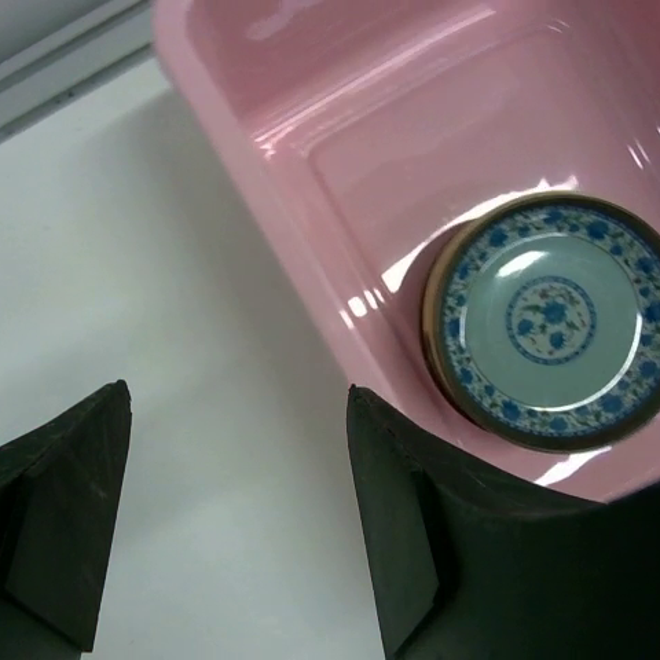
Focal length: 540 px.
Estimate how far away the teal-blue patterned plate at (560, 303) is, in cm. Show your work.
Real size ≈ 15.1 cm
Edge pixels: (559, 193), (559, 450)
Apparent size = 450 − 193 = 257 px
Distance from the camera = focal length × real size / apparent size = 540 × 15.1 / 257 = 31.7 cm
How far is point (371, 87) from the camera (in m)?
0.36
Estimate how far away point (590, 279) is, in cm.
32.1
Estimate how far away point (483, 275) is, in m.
0.32
